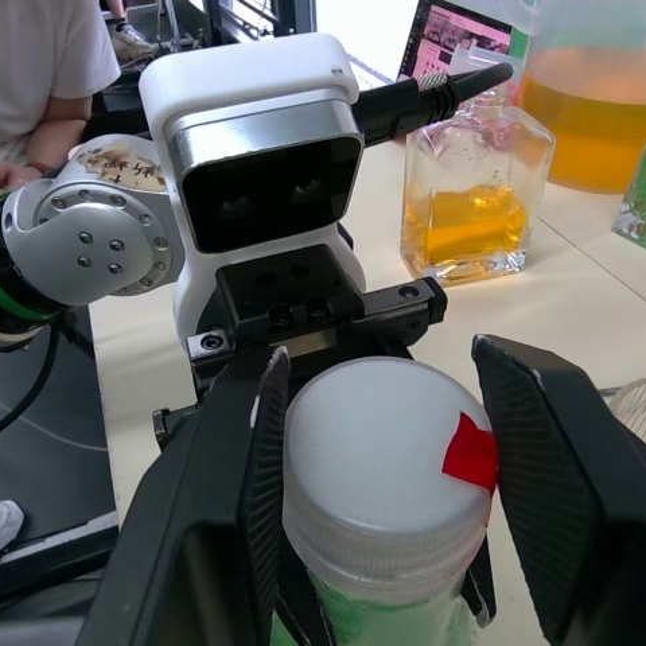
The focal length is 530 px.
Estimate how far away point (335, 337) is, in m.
0.148
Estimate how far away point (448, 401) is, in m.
0.096
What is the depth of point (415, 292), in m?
0.158
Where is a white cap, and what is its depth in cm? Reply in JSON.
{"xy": [382, 525], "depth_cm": 8.1}
